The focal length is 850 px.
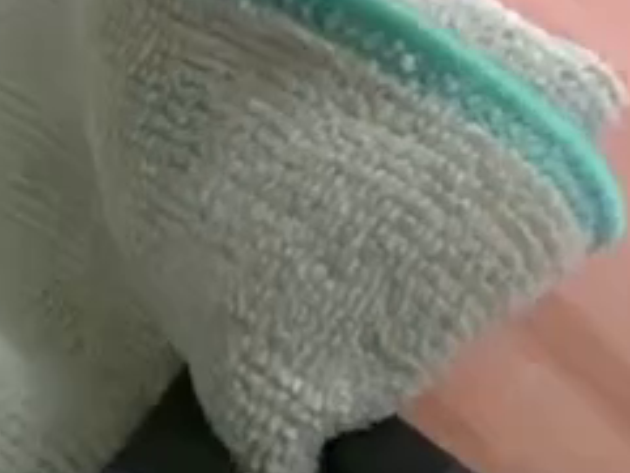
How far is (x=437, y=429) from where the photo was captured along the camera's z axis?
134 millimetres

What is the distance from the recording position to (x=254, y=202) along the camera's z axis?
0.315ft

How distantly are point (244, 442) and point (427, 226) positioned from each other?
0.102 feet

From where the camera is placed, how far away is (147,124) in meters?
0.104

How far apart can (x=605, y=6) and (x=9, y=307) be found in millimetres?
108

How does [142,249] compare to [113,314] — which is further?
[113,314]

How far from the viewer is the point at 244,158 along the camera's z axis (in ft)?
0.320

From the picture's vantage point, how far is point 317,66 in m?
0.098

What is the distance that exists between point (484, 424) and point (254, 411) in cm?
5.8

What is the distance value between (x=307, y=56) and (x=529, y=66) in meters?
0.028

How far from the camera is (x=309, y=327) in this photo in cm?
9.1

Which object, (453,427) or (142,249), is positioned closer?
(142,249)

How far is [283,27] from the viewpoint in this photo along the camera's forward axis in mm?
99

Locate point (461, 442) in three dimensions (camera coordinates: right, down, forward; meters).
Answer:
(0.022, 0.032, 0.134)

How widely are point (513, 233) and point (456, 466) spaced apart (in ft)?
0.096

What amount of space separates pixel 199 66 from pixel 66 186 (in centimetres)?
4.1

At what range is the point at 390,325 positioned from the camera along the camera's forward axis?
0.093 m

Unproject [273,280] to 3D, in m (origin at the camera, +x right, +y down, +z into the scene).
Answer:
(-0.005, 0.005, 0.093)

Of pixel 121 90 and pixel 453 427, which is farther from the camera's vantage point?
pixel 453 427

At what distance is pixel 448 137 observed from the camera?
0.096m

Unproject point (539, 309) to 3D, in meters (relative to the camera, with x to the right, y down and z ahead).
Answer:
(0.034, 0.011, 0.138)
